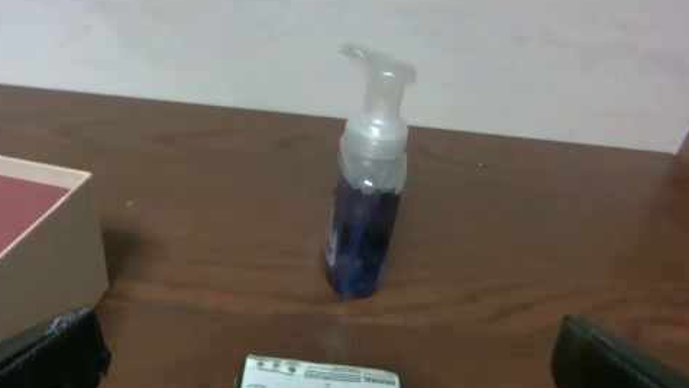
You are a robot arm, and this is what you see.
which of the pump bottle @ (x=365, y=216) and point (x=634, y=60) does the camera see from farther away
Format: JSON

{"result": "point (x=634, y=60)"}

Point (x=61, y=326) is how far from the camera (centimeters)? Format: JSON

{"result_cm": 8.5}

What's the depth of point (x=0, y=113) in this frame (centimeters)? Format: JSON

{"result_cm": 49.8}

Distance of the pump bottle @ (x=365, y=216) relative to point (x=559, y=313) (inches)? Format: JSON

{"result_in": 7.2}

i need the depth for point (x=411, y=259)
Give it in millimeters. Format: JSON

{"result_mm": 399}

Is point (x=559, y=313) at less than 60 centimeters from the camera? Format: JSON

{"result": true}

